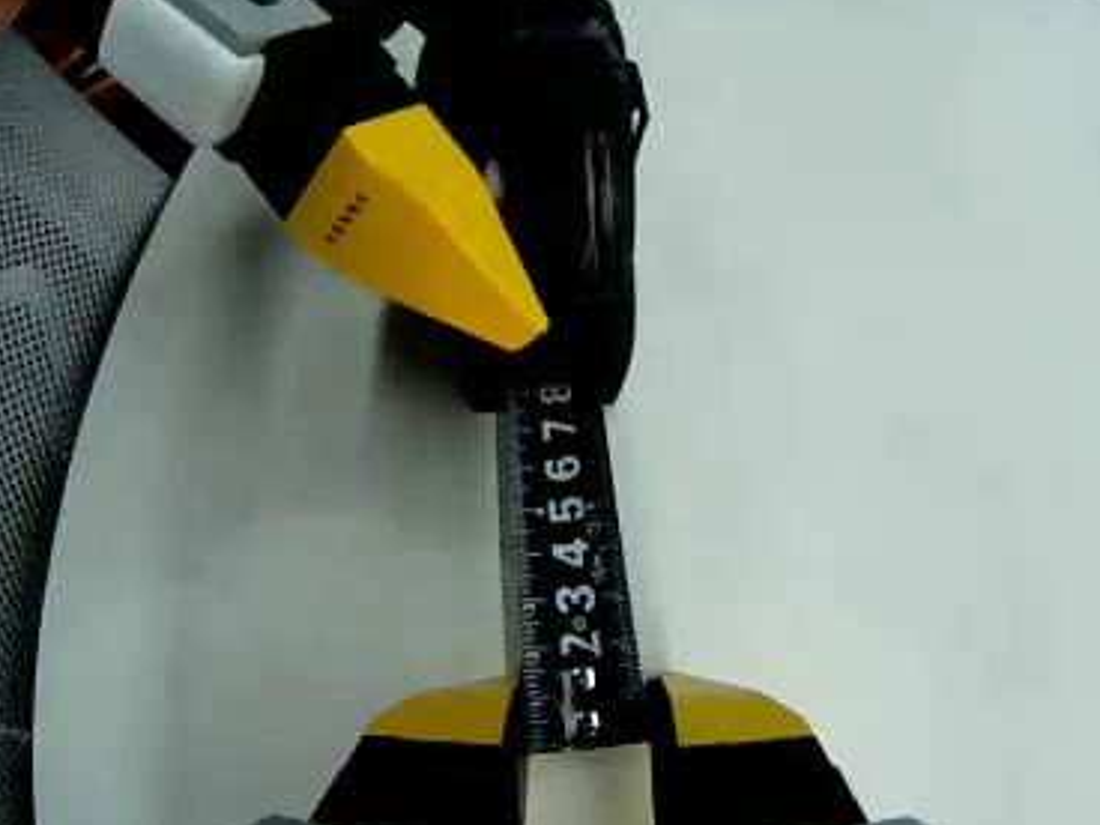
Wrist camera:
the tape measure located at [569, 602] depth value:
11.6 centimeters
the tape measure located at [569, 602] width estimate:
2.2 centimeters
